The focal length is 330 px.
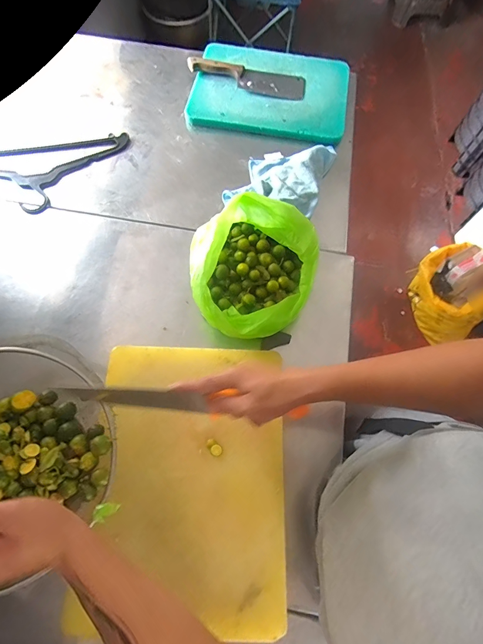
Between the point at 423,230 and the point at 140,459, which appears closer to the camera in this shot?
the point at 140,459

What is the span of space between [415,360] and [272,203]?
366mm

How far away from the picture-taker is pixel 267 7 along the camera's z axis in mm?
1754

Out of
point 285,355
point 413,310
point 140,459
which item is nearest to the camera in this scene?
point 140,459

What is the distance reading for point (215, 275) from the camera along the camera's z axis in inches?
24.71

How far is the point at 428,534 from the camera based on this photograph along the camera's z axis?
249 millimetres

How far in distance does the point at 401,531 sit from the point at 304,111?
2.896ft

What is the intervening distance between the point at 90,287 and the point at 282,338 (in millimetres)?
387

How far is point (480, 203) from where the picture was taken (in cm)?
161.3

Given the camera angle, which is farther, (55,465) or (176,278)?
(176,278)

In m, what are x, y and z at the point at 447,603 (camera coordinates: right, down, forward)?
(0.123, 0.168, 0.197)

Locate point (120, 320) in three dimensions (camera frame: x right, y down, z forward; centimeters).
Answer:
(-22.9, -0.3, 62.6)

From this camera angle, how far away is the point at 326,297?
2.164 feet

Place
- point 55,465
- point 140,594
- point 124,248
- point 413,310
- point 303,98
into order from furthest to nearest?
1. point 413,310
2. point 303,98
3. point 124,248
4. point 55,465
5. point 140,594

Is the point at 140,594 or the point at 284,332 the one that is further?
the point at 284,332

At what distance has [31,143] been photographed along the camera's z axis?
0.772 m

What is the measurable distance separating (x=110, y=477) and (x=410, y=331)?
1.441 metres

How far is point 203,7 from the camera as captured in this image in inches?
72.60

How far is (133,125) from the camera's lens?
0.812 m

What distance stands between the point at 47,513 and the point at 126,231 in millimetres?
531

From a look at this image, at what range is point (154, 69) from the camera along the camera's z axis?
89.1cm

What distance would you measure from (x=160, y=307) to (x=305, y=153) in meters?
0.478

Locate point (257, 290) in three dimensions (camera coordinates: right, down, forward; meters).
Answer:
(0.030, -0.060, 0.631)
